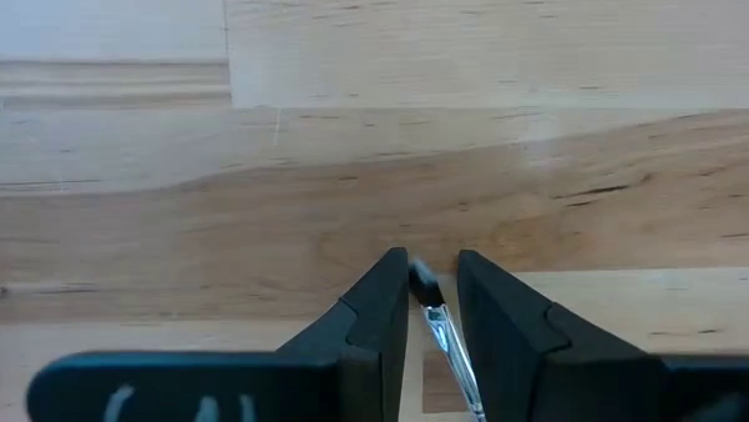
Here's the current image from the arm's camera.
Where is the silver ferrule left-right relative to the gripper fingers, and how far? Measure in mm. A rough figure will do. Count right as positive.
-1

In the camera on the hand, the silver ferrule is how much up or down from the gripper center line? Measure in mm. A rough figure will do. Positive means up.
-7

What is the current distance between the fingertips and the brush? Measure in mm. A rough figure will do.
10

